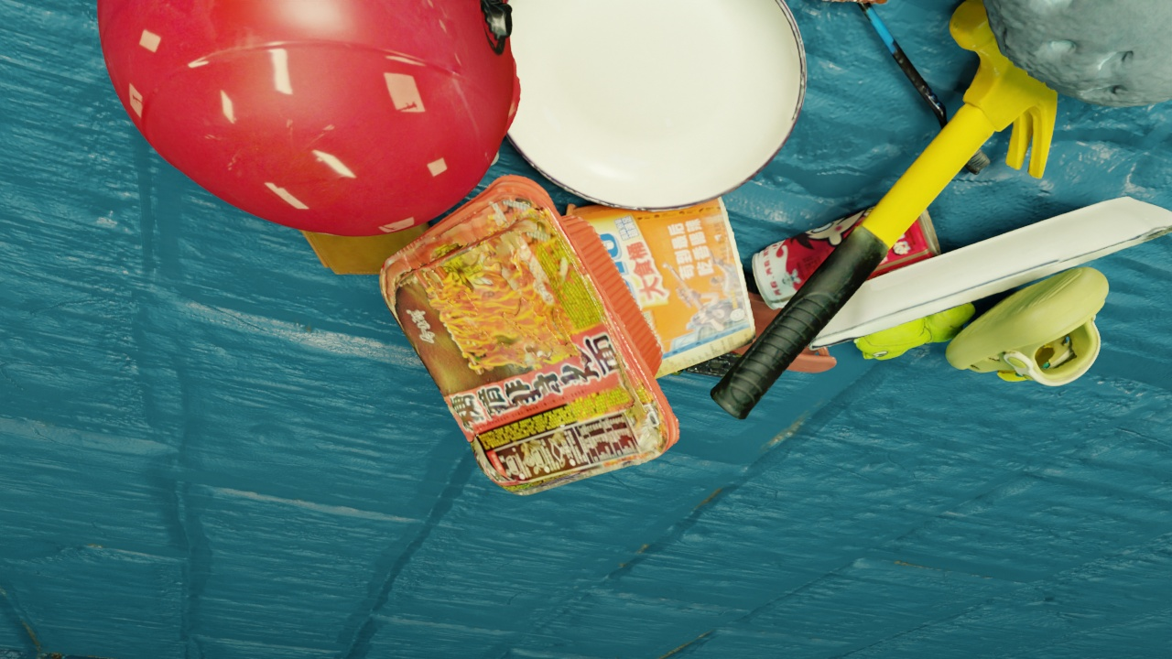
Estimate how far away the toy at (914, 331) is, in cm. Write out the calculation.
Edges: (858, 349), (974, 312)
True size ≈ 11.0 cm
Apparent size = √((974 − 858)² + (349 − 312)²) = 122 px
Focal length ≈ 840 px
Distance = focal length × true size ÷ apparent size = 840 × 11.0 ÷ 122 = 75.7 cm
